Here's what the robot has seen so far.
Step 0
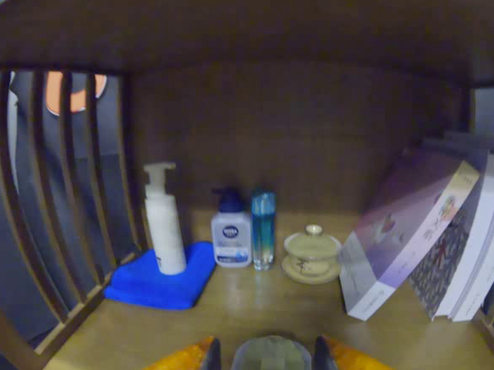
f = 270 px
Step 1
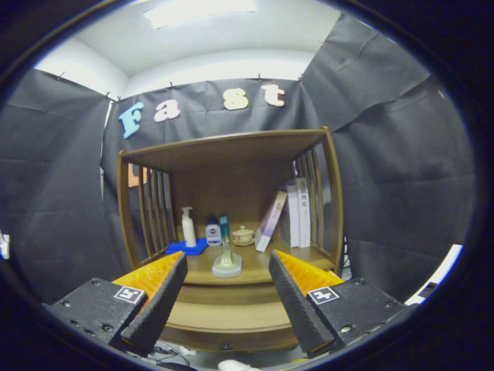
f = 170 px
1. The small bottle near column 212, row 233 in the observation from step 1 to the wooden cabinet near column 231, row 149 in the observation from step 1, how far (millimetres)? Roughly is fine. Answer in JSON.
{"value_mm": 388}
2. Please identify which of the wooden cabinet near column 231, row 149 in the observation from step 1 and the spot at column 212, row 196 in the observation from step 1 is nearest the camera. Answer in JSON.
{"value": "wooden cabinet near column 231, row 149 in the observation from step 1"}
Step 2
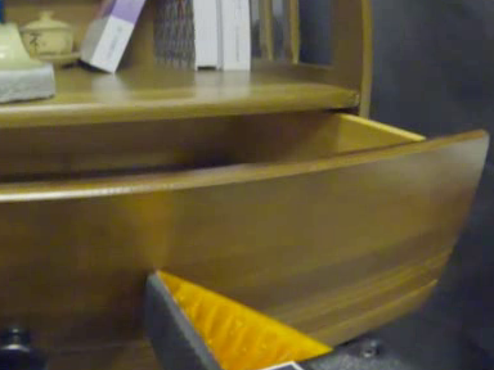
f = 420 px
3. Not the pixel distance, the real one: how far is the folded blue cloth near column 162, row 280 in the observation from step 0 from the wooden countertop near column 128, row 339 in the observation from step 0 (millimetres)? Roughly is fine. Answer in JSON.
{"value_mm": 112}
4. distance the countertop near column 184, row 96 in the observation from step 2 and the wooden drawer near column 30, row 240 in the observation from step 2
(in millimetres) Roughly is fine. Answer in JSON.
{"value_mm": 186}
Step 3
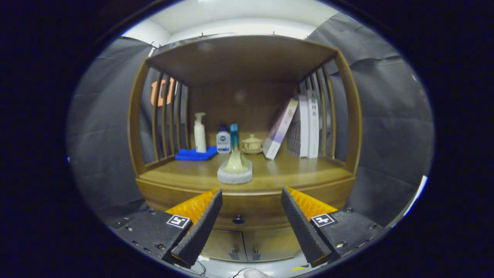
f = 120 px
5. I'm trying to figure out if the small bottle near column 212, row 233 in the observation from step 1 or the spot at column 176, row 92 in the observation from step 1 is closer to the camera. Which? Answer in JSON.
{"value": "small bottle near column 212, row 233 in the observation from step 1"}
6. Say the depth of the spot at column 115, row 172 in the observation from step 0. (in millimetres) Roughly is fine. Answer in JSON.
{"value_mm": 406}
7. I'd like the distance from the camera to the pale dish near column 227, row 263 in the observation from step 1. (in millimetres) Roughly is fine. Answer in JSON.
{"value_mm": 369}
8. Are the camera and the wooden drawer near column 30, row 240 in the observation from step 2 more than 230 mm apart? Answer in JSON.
{"value": false}
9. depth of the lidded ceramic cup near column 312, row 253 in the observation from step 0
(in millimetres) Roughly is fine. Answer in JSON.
{"value_mm": 328}
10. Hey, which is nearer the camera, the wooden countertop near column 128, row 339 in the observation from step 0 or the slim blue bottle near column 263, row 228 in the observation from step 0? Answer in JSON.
{"value": "wooden countertop"}
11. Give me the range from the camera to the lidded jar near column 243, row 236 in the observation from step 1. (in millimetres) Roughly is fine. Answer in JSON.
{"value_mm": 583}
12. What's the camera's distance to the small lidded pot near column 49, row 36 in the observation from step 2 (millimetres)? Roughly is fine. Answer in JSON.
{"value_mm": 414}
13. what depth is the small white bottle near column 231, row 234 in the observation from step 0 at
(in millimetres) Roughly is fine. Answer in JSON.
{"value_mm": 383}
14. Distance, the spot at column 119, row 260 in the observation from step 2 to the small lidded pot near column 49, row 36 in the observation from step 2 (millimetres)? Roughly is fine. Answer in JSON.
{"value_mm": 396}
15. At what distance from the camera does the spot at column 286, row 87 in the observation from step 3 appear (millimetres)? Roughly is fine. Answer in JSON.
{"value_mm": 544}
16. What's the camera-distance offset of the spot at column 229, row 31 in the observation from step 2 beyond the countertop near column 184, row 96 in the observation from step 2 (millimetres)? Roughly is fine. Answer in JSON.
{"value_mm": 151}
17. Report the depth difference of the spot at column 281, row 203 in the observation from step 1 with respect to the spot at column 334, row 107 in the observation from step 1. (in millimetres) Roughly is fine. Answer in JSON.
{"value_mm": -329}
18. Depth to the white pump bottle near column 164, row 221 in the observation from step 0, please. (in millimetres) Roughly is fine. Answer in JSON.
{"value_mm": 356}
